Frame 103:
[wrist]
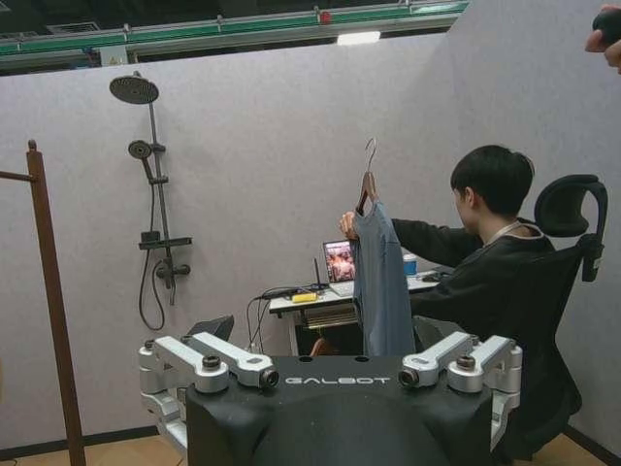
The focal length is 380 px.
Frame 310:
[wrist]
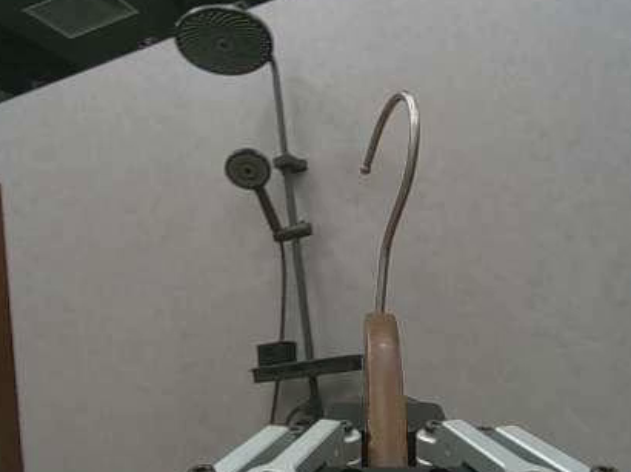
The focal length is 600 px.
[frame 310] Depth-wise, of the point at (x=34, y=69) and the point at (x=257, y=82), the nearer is the point at (x=257, y=82).
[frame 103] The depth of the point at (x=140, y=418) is two hundred nineteen centimetres.
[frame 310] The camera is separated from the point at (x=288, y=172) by one hundred sixty-five centimetres.
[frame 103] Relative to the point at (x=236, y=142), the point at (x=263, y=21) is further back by one hundred sixty-two centimetres.
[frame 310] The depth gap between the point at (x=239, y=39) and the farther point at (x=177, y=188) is forty-five centimetres.
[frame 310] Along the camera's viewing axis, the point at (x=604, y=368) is one hundred thirty-one centimetres out.
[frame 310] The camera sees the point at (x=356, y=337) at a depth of one hundred fifty-six centimetres.
